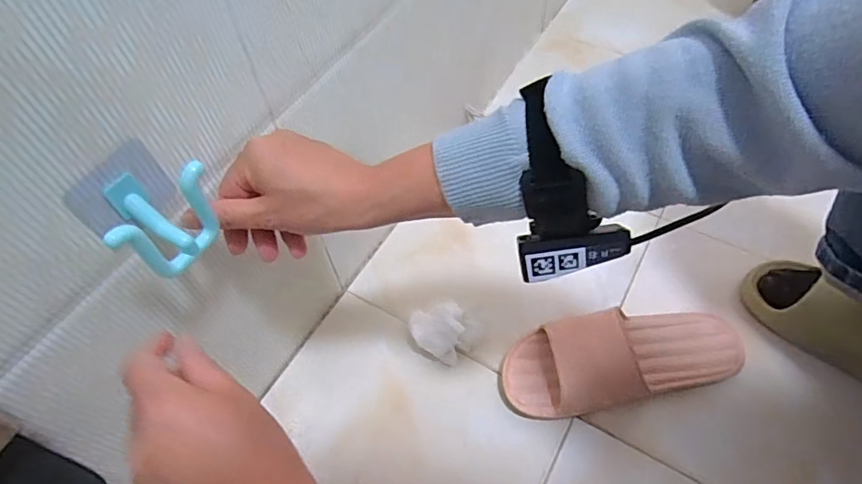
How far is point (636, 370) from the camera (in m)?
0.503
